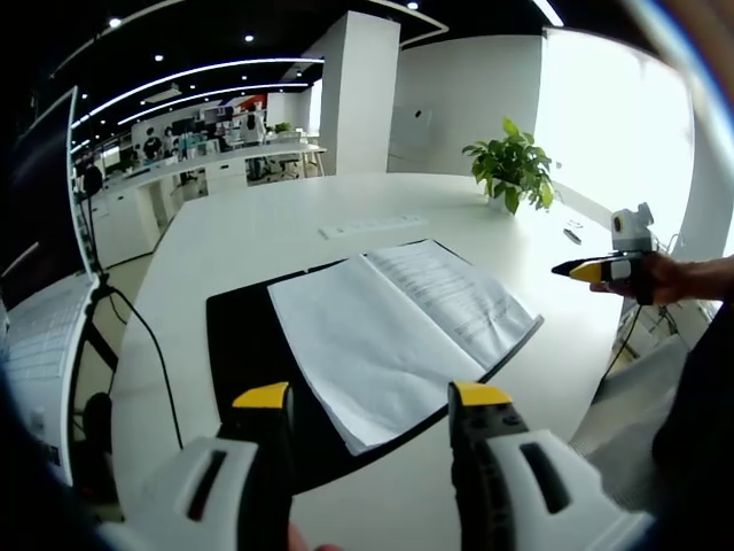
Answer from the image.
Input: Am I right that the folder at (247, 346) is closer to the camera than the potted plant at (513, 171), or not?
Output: Yes.
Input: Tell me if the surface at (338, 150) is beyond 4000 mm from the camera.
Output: No.
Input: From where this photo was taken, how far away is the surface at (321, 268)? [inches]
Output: That's 17.1 in.
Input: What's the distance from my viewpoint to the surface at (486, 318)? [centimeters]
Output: Roughly 33.4 cm from the viewpoint.
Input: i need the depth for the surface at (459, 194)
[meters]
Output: Looks like 0.971 m.
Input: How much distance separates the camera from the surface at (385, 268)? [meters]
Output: Approximately 0.428 m.
